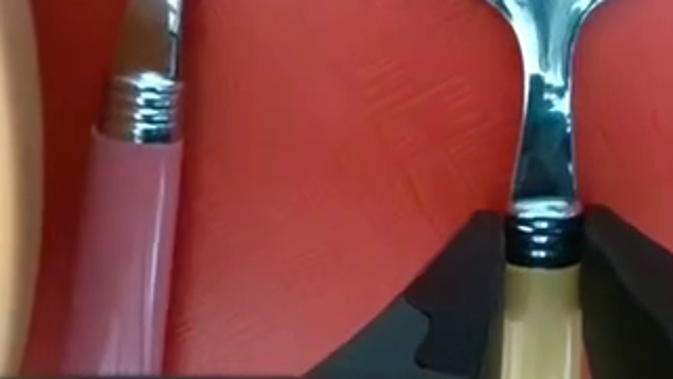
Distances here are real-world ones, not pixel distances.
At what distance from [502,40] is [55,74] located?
69 millimetres

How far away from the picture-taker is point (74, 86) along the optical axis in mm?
113

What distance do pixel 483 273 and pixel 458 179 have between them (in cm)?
2.7

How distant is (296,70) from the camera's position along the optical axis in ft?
0.340

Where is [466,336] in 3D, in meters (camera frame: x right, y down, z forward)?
(0.013, 0.014, 0.065)

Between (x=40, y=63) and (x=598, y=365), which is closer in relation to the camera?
(x=598, y=365)

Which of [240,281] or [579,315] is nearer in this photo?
[579,315]

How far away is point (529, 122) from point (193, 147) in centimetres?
5.3

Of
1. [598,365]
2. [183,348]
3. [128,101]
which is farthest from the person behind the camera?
[183,348]

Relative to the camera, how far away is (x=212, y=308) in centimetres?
12.4

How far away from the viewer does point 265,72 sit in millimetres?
105

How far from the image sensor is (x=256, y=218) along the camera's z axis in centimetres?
11.6

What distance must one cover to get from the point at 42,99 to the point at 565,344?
0.088m

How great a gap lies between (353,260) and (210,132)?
0.031 metres

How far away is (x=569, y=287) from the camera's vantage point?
9.5 cm

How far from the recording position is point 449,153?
0.336ft

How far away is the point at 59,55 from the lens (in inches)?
4.39

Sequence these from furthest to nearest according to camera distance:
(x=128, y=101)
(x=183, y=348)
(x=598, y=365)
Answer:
(x=183, y=348) → (x=128, y=101) → (x=598, y=365)

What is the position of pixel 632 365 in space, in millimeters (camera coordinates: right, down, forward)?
(32, 19, 70)

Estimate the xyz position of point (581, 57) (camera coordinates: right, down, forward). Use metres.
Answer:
(0.037, -0.020, 0.095)

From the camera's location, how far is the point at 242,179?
0.113 metres

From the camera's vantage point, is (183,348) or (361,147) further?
(183,348)
